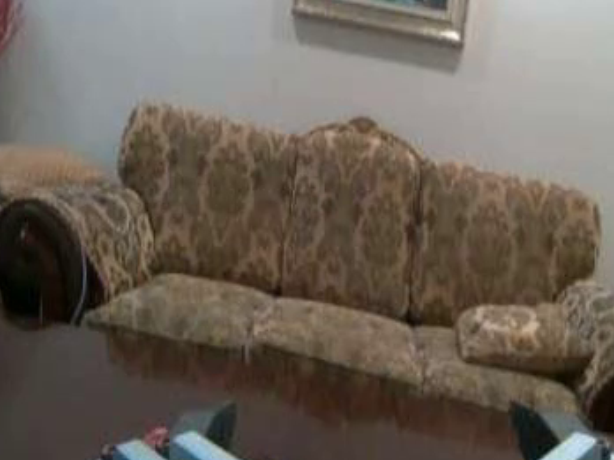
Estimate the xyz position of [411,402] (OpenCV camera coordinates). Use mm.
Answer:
(260, 319, 1399)

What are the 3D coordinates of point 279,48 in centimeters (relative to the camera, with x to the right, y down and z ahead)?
(-12.5, -64.4, 271.2)

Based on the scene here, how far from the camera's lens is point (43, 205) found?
1.92 meters

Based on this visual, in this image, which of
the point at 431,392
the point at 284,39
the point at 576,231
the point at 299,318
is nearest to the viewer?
the point at 431,392

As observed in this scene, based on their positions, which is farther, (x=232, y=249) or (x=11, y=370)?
(x=232, y=249)

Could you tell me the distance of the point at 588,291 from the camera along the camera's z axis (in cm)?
214.6

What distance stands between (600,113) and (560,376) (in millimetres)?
1173

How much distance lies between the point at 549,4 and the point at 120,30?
2.01 meters

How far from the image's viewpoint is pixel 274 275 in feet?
7.92

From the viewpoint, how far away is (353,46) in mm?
2681

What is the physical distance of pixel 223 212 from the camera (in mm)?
2448

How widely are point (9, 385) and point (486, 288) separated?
1.76 meters

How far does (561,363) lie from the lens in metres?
1.87

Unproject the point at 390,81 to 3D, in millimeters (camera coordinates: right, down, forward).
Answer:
(398, -525, 2676)

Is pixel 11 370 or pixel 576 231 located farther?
pixel 576 231

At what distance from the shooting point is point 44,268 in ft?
6.32

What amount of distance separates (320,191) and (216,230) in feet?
1.49

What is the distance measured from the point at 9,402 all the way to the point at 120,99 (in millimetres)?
1874

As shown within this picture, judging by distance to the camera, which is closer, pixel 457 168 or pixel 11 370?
pixel 11 370

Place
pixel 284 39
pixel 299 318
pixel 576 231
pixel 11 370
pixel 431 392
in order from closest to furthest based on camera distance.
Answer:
pixel 11 370 < pixel 431 392 < pixel 299 318 < pixel 576 231 < pixel 284 39

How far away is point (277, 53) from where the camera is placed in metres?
2.71

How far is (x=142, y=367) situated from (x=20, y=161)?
1.41 m

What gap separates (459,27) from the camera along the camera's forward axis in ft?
8.60
